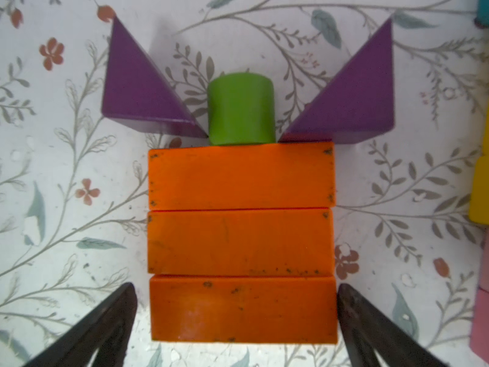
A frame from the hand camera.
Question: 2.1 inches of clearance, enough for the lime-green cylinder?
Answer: Yes.

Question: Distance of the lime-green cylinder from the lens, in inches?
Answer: 4

